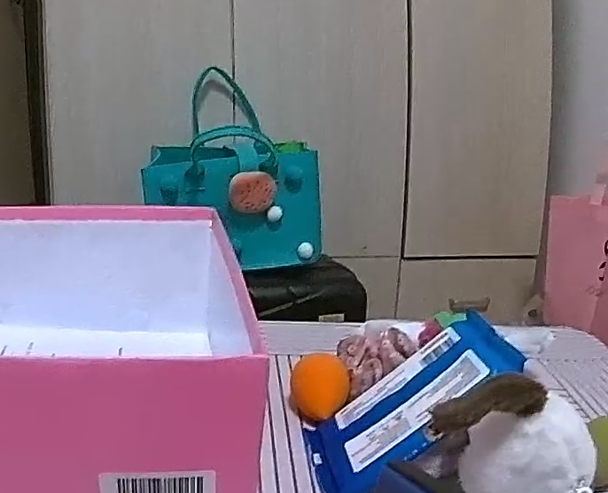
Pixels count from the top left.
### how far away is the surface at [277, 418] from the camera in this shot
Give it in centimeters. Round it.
43 centimeters

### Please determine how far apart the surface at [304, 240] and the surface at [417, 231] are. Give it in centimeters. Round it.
34 centimeters

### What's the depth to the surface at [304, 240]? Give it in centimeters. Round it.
116 centimeters

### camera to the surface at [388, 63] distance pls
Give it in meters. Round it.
1.29 meters

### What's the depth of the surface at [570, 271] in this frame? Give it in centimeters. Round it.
120 centimeters

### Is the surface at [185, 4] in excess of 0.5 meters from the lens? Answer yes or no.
yes

